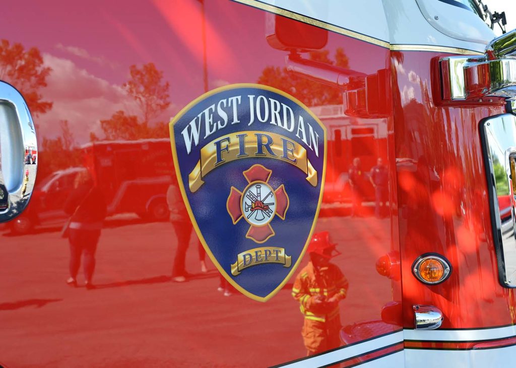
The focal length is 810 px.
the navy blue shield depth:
156 centimetres
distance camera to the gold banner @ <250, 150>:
156 centimetres
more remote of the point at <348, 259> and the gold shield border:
the point at <348, 259>
